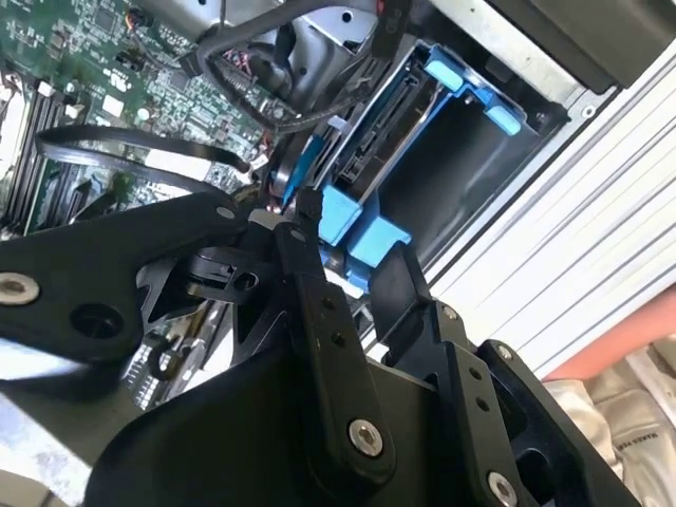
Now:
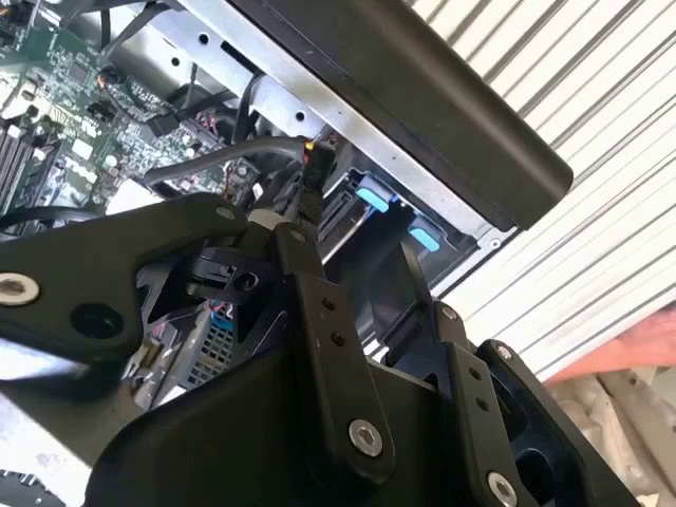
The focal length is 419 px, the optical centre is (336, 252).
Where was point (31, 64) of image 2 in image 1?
[56, 16]
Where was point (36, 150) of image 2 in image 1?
[68, 107]
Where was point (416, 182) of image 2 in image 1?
[498, 40]
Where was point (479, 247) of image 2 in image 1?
[569, 119]
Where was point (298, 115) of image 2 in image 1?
[344, 16]
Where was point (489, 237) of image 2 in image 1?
[582, 103]
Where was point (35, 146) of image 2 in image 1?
[66, 103]
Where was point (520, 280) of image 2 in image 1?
[580, 214]
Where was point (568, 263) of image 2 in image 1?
[634, 190]
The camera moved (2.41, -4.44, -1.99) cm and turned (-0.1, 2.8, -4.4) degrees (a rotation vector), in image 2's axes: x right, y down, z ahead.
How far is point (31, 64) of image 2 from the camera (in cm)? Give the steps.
Same point in image 1: (56, 16)
Lens distortion: small
With the camera's turn undone = (56, 16) rotated by (0.1, -2.8, 4.4) degrees = (45, -15)
Parallax in y = -15 − 64 = -79 px
Pixels from centre = -15 − 252 = -267 px
Depth = (focal length × move down − pixels from centre × move ahead) ÷ parallax = (419 × (-4.44) − (-267) × (-1.99)) ÷ (-79) = (-1860.36 − 531.33) ÷ (-79) = -2391.69 ÷ (-79) = 30.3 cm
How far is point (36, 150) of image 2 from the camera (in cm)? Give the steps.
Same point in image 1: (68, 107)
Lens distortion: small
With the camera's turn undone = (68, 107) rotated by (0.1, -2.8, 4.4) degrees = (51, 80)
Parallax in y = 80 − 150 = -70 px
Pixels from centre = 80 − 252 = -172 px
Depth = (focal length × move down − pixels from centre × move ahead) ÷ parallax = (419 × (-4.44) − (-172) × (-1.99)) ÷ (-70) = (-1860.36 − 342.28) ÷ (-70) = -2202.64 ÷ (-70) = 31.5 cm
